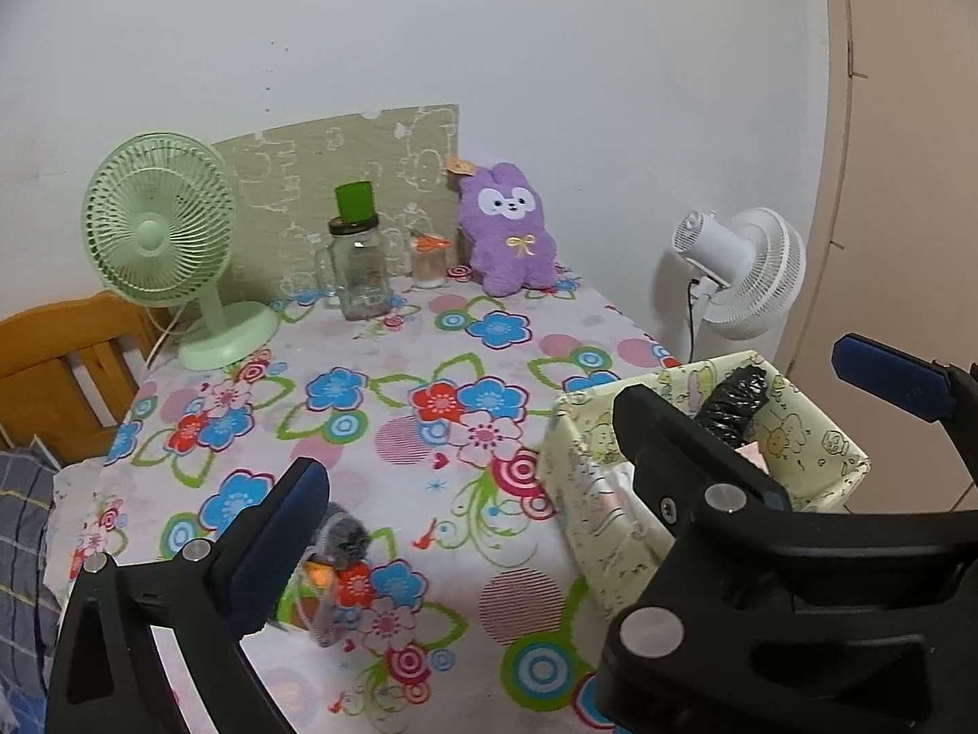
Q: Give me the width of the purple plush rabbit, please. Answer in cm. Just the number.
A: 12.0
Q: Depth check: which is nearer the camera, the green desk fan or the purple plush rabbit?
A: green desk fan
